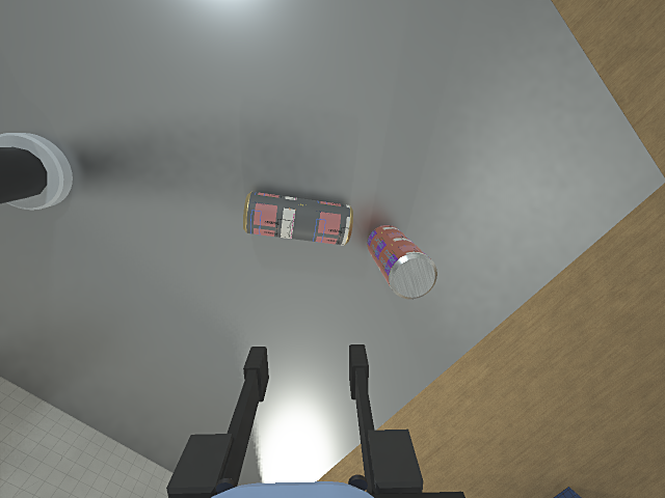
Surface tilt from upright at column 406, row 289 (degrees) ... 88
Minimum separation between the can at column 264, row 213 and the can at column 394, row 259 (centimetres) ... 3.3
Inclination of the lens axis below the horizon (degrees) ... 72
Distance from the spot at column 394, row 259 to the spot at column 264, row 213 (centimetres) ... 16.3
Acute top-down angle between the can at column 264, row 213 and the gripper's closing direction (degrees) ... 10
